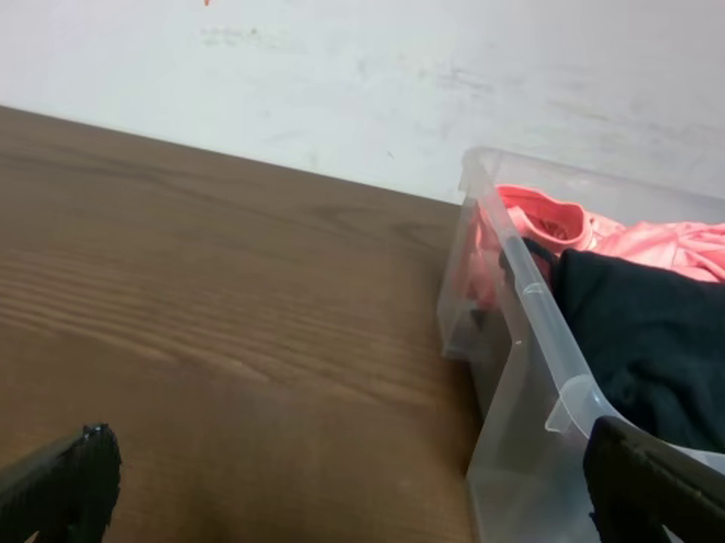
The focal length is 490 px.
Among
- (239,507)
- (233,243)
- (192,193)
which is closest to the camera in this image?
(239,507)

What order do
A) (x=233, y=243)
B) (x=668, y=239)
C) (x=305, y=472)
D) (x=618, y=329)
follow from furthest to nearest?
(x=233, y=243)
(x=668, y=239)
(x=305, y=472)
(x=618, y=329)

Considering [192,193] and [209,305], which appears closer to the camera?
[209,305]

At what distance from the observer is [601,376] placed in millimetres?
209

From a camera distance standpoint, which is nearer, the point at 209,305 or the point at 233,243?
the point at 209,305

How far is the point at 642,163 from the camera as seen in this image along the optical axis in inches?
23.23

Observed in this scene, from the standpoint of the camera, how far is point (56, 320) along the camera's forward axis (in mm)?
316

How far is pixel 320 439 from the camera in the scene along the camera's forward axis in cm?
28.9

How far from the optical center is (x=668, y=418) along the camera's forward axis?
0.188 m

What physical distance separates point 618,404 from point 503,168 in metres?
0.224

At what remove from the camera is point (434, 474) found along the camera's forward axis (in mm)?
287

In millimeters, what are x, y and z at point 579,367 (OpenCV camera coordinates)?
(76, 34, 176)

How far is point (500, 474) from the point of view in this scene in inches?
10.14

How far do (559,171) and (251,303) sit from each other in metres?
0.259

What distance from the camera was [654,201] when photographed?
38.8 centimetres

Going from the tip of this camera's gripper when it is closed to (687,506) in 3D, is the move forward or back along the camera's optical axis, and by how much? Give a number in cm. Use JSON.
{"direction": "back", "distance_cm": 2.6}

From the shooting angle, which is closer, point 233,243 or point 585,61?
point 233,243

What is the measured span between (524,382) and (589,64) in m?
0.440

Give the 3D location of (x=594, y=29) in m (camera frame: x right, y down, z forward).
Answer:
(0.239, -0.251, 0.515)

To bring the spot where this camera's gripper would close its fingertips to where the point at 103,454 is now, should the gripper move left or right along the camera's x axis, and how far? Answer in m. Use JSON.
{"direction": "left", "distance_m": 0.043}

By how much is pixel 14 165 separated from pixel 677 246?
577mm

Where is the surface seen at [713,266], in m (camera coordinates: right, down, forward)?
(0.221, -0.003, 0.317)

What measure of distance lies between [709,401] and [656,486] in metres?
0.144

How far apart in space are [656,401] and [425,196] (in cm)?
45.8

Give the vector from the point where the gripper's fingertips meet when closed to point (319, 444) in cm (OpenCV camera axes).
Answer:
(-2.0, 6.7, 19.0)

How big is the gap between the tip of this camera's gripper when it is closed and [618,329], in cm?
17.2

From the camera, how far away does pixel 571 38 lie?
520 mm
